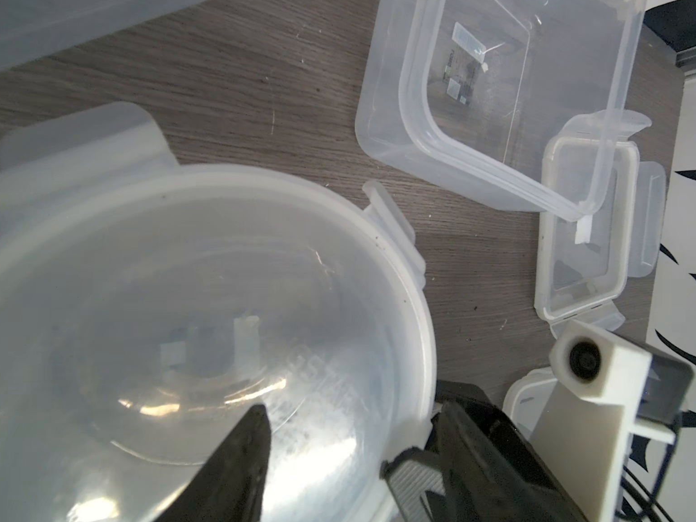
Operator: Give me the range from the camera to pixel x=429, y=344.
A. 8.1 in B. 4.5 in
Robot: B
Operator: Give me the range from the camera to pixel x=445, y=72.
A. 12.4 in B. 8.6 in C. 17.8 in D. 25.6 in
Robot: B
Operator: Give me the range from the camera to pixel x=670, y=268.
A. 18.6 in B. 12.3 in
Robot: A
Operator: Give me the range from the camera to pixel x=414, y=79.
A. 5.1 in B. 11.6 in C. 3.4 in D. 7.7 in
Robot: A
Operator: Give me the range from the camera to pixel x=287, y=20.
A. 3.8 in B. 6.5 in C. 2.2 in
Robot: B
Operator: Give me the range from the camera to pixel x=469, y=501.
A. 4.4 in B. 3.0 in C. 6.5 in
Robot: B
